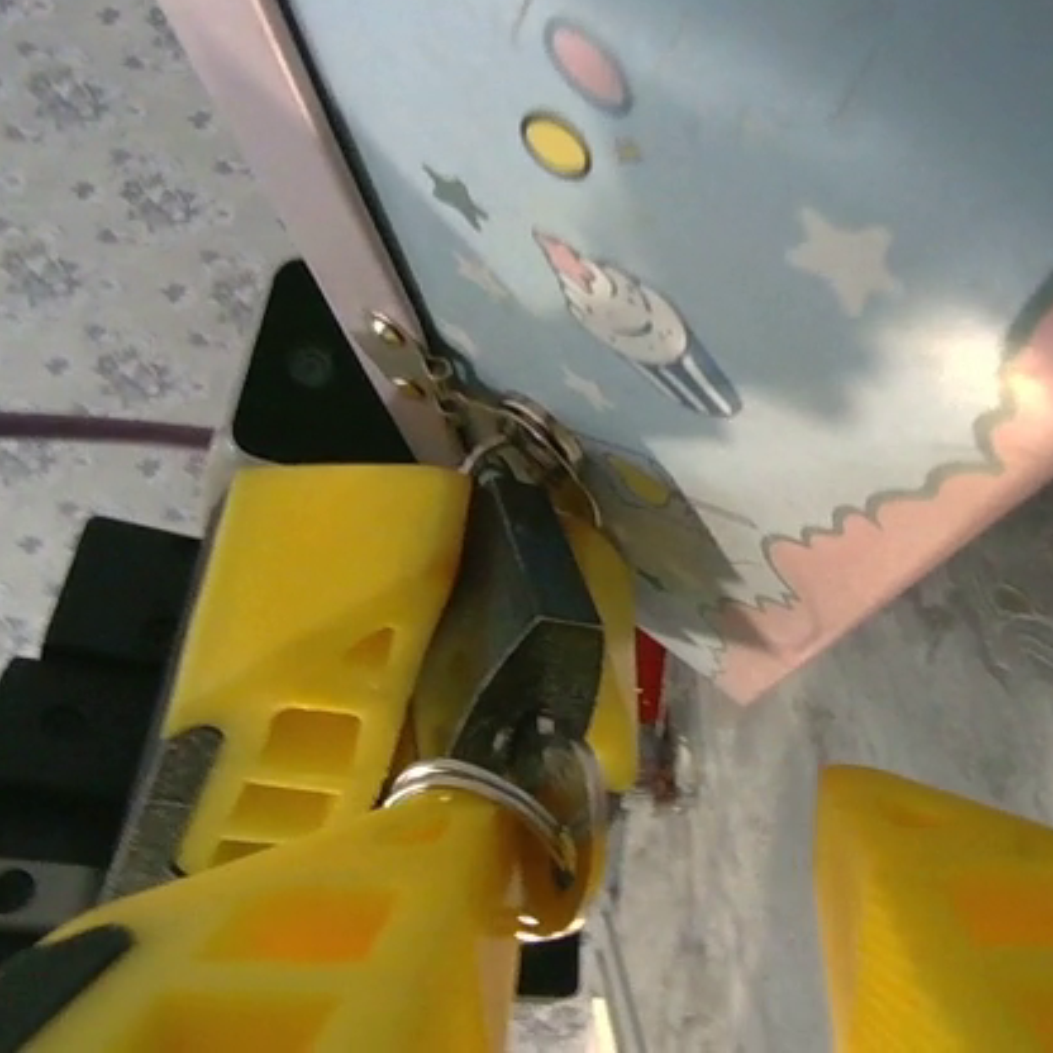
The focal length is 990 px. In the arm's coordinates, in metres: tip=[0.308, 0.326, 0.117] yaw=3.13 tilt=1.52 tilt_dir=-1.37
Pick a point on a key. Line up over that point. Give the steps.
Key: pixel (535, 826)
Spot straight below the gripper: right of the picture
Offset right in the picture ≈ -0.003 m
Offset up in the picture ≈ 0.000 m
Picture right, in the arm's axes = (cos(yaw), sin(yaw)) = (cos(3.13), sin(3.13)) = (-1.000, 0.012)
Picture up, in the arm's axes = (-sin(yaw), cos(yaw)) = (-0.012, -1.000)
Move = offset right × picture right + offset up × picture up = -0.003 × (-1.000, 0.012) + 0.000 × (-0.012, -1.000) = (0.003, 0.000) m
Goal = tip + move = (0.308, 0.326) + (0.003, 0.000) = (0.311, 0.326) m
Distance to move = √(0.003² + 0.000²) = 0.003 m
Lined up already (within 0.02 m)? 0.003 < 0.02, so yes
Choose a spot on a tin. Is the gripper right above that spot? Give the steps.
Tin: pixel (859, 143)
Spot straight below the gripper: right of the picture
Offset right in the picture ≈ 0.067 m (measured parallel to the ground, though from here the point appears left of the landing spot)
Offset up in the picture ≈ -0.003 m
Picture right, in the arm's axes = (cos(yaw), sin(yaw)) = (cos(3.13), sin(3.13)) = (-1.000, 0.012)
Picture up, in the arm's axes = (-sin(yaw), cos(yaw)) = (-0.012, -1.000)
Move = offset right × picture right + offset up × picture up = 0.067 × (-1.000, 0.012) + (-0.003) × (-0.012, -1.000) = (-0.067, 0.004) m
Goal = tip + move = (0.308, 0.326) + (-0.067, 0.004) = (0.241, 0.330) m
Distance to move = √((-0.067)² + 0.004²) = 0.067 m
Lined up (within 0.02 m)? 0.067 ≥ 0.02, so no
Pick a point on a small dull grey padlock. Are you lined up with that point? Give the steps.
Small dull grey padlock: pixel (510, 598)
Spot straight below the gripper: right of the picture
Offset right in the picture ≈ 0.011 m (measured parallel to the ground, though from here the point appears left of the landing spot)
Offset up in the picture ≈ 0.015 m
Picture right, in the arm's axes = (cos(yaw), sin(yaw)) = (cos(3.13), sin(3.13)) = (-1.000, 0.012)
Picture up, in the arm's axes = (-sin(yaw), cos(yaw)) = (-0.012, -1.000)
Move = offset right × picture right + offset up × picture up = 0.011 × (-1.000, 0.012) + 0.015 × (-0.012, -1.000) = (-0.011, -0.015) m
Goal = tip + move = (0.308, 0.326) + (-0.011, -0.015) = (0.297, 0.311) m
Distance to move = √((-0.011)² + (-0.015)²) = 0.019 m
Lined up (within 0.02 m)? 0.019 < 0.02, so yes
